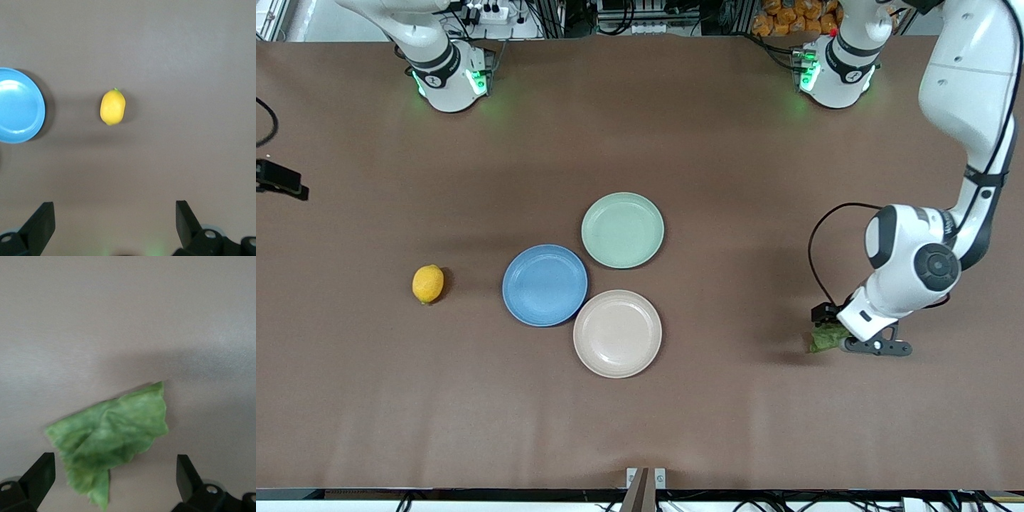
**Determine the displacement, expressed in the gripper frame, that brings the fingertips to the leaf seen at (111, 434).**
Left by 0.006 m, up by 0.018 m, forward by 0.022 m

